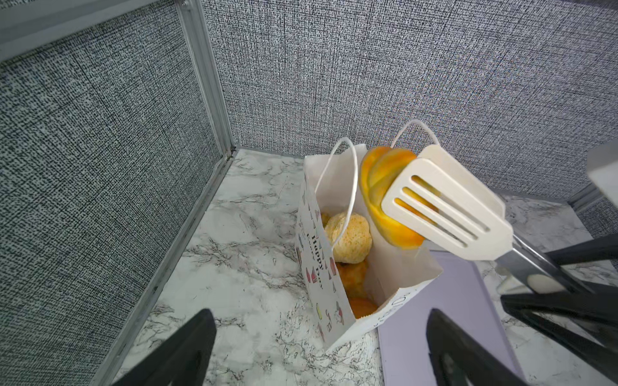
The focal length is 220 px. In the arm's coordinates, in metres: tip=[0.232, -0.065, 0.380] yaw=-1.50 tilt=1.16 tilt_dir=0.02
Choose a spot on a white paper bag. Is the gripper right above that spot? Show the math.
White paper bag: at (400, 272)
Spot straight below the gripper: (293, 372)
Error right in the image ~ 0.139 m
Error up in the image ~ 0.096 m
Image right, in the arm's axes = (cos(yaw), sin(yaw)) = (cos(-1.50), sin(-1.50)) = (0.071, -0.997)
Image up, in the arm's axes = (-sin(yaw), cos(yaw)) = (0.997, 0.071)
Move = error right * image right + error up * image up = 0.139 * (0.071, -0.997) + 0.096 * (0.997, 0.071) = (0.106, -0.132) m
New position = tip + move = (0.232, -0.065) + (0.106, -0.132) = (0.338, -0.197) m
Length of the move = sqrt(0.106**2 + (-0.132)**2) = 0.169 m
Lined up (within 0.02 m)? 0.169 >= 0.02, so no
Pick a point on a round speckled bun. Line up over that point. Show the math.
Round speckled bun: at (352, 247)
Spot straight below the gripper: (293, 372)
Error right in the image ~ 0.083 m
Error up in the image ~ 0.143 m
Image right, in the arm's axes = (cos(yaw), sin(yaw)) = (cos(-1.50), sin(-1.50)) = (0.071, -0.997)
Image up, in the arm's axes = (-sin(yaw), cos(yaw)) = (0.997, 0.071)
Move = error right * image right + error up * image up = 0.083 * (0.071, -0.997) + 0.143 * (0.997, 0.071) = (0.148, -0.073) m
New position = tip + move = (0.232, -0.065) + (0.148, -0.073) = (0.380, -0.138) m
Length of the move = sqrt(0.148**2 + (-0.073)**2) = 0.165 m
Lined up before the move (within 0.02 m)? 0.165 >= 0.02, so no
